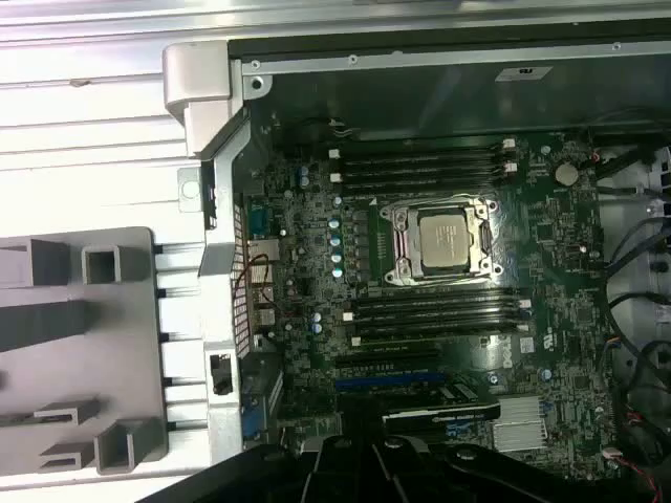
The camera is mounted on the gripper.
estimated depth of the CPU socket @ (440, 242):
14 inches
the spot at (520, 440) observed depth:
14 inches
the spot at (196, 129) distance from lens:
8 inches
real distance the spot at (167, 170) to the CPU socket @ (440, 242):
10 inches
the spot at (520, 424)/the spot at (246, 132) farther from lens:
the spot at (520, 424)
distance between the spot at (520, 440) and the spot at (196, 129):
13 inches
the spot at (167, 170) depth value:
15 inches
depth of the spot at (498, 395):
14 inches
